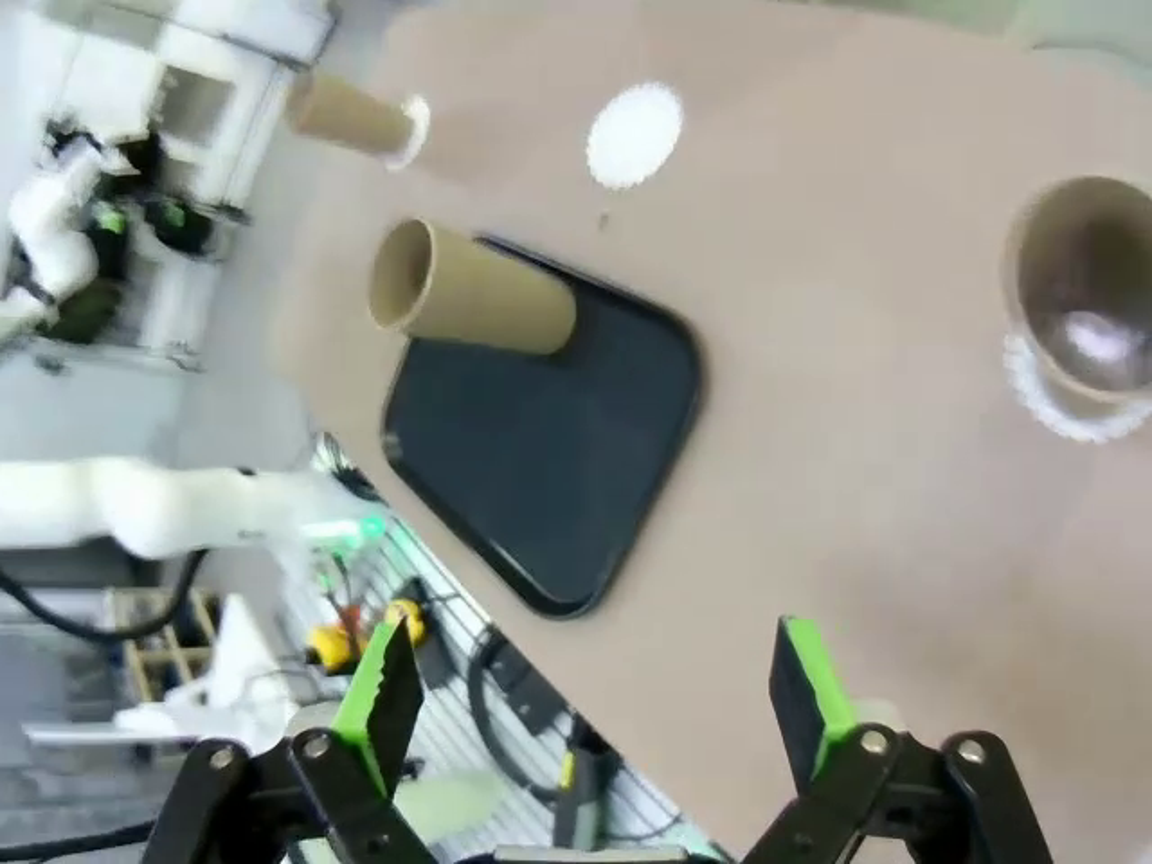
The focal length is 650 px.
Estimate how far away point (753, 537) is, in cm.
42.3
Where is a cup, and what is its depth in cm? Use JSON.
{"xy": [441, 287], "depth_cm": 41.3}
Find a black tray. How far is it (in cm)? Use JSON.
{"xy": [542, 458], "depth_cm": 54.1}
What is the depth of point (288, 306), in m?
0.908
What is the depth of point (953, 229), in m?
0.345
